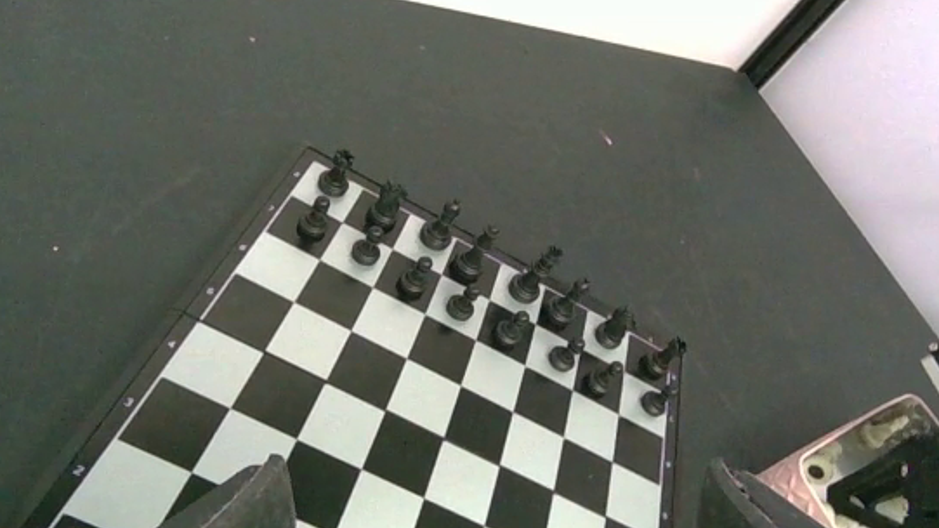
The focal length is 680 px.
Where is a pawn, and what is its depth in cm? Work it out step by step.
Pixel: (412, 283)
Endpoints: (401, 295), (432, 264)
Size in the image = √((432 − 401)² + (295 − 264)²) = 44 px
Physical size ≈ 2.4 cm
Depth = focal length × physical size ÷ size in the image = 680 × 2.4 ÷ 44 = 37.1 cm
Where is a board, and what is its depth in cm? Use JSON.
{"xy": [485, 501], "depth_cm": 32.2}
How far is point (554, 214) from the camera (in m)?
0.497
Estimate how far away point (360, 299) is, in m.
0.357
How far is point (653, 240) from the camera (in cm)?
53.6
